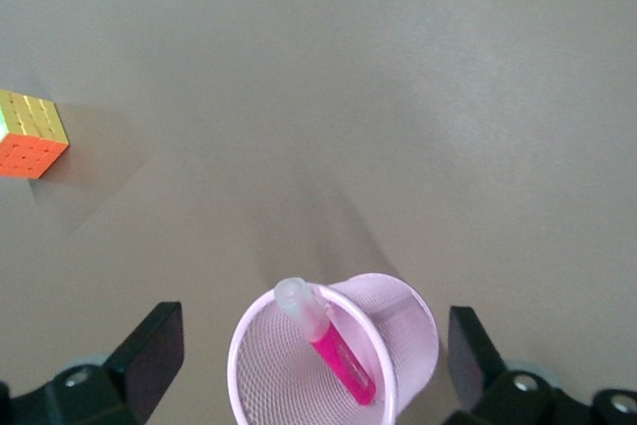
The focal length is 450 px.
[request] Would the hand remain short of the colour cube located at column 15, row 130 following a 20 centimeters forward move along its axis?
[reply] Yep.
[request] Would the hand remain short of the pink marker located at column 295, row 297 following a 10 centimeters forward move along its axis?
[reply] Nope.
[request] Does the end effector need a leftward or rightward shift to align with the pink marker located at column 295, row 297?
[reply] Left.
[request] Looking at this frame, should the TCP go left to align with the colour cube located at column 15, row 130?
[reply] Yep.
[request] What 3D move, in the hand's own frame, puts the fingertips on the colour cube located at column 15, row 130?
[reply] 29.3 centimeters left, 6.9 centimeters up, 25.5 centimeters forward.
